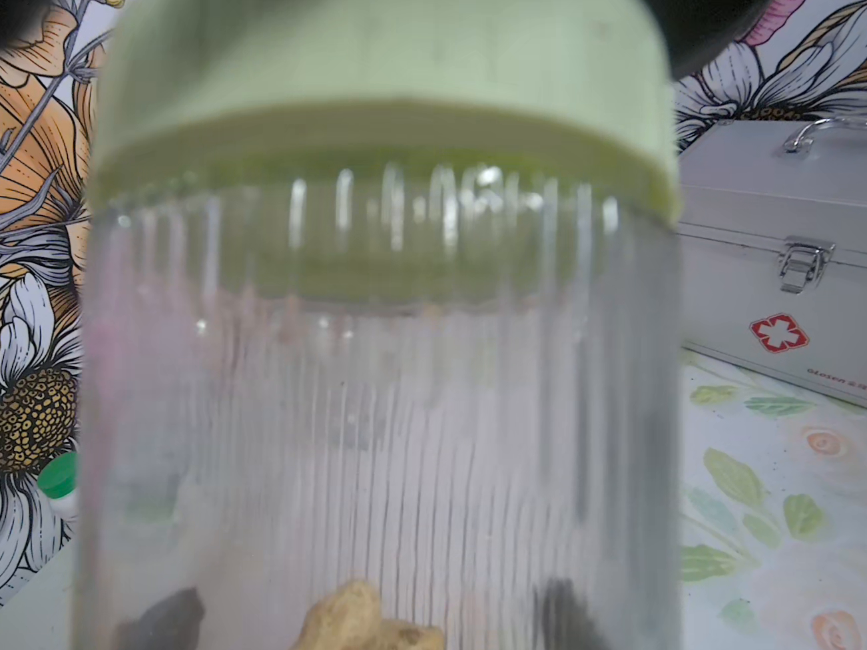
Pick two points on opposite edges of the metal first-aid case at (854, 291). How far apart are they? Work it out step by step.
Physical size: about 22.5 cm
Edges: (852, 403), (857, 124)
Apparent size = sqrt((857 - 852)^2 + (403 - 124)^2) = 279 px
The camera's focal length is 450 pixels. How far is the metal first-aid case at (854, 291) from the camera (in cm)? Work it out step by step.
Depth = focal length * physical size / apparent size = 450 * 22.5 / 279 = 36.3 cm
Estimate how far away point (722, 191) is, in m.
0.377
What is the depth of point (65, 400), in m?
0.476
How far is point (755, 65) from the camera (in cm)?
45.4
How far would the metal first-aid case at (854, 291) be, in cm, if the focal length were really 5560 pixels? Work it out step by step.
Depth = focal length * physical size / apparent size = 5560 * 22.5 / 279 = 448.4 cm
